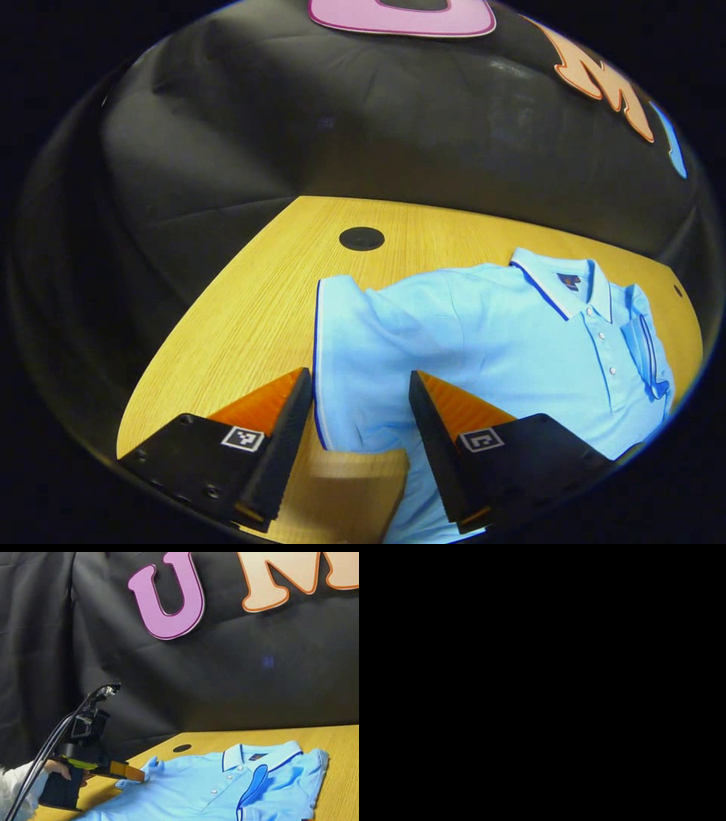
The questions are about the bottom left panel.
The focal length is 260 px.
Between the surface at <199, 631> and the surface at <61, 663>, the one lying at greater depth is the surface at <61, 663>.
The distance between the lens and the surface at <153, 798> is 0.422 m.
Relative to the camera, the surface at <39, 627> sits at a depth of 0.912 m.
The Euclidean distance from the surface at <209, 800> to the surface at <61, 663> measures 0.901 m.
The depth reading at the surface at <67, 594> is 1.009 m.
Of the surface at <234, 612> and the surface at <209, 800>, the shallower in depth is the surface at <209, 800>.
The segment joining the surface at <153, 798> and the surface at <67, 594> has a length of 1.044 m.
